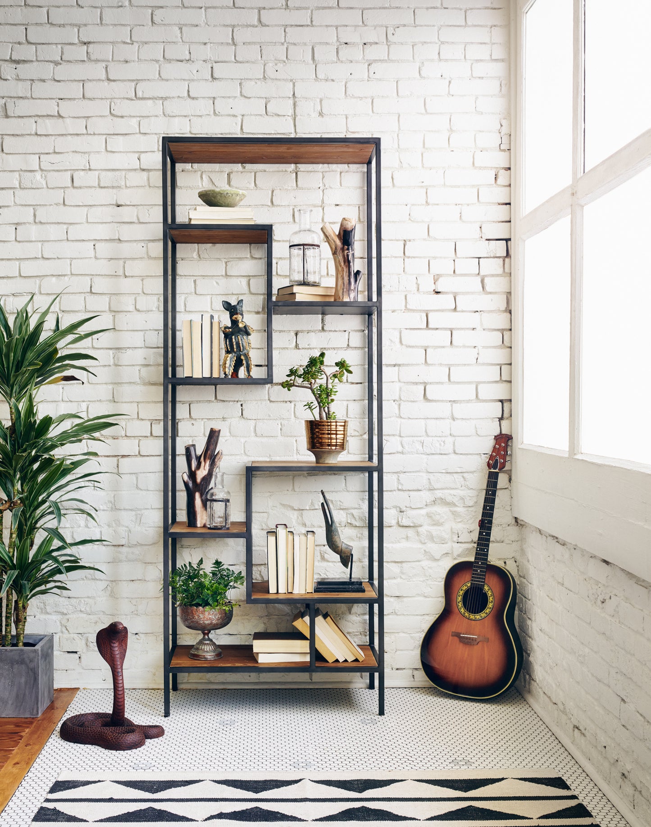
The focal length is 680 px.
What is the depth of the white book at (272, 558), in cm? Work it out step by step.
Edges: (271, 530), (273, 593)
Real size ≈ 21.3 cm
Size in pixels = sqrt((273 - 271)^2 + (593 - 530)^2) = 63 px
Depth = focal length * real size / size in pixels = 680 * 21.3 / 63 = 229.9 cm
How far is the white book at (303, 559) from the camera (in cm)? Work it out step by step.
Edges: (303, 533), (302, 593)
Real size ≈ 20.4 cm
Size in pixels = sqrt((303 - 302)^2 + (593 - 533)^2) = 60 px
Depth = focal length * real size / size in pixels = 680 * 20.4 / 60 = 231.2 cm
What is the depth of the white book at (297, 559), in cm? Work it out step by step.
Edges: (296, 533), (296, 593)
Real size ≈ 20.5 cm
Size in pixels = 593 - 533 = 60 px
Depth = focal length * real size / size in pixels = 680 * 20.5 / 60 = 232.3 cm
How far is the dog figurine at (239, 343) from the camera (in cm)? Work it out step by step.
Edges: (238, 301), (237, 377)
Real size ≈ 26.8 cm
Size in pixels = sqrt((238 - 237)^2 + (377 - 301)^2) = 76 px
Depth = focal length * real size / size in pixels = 680 * 26.8 / 76 = 239.8 cm
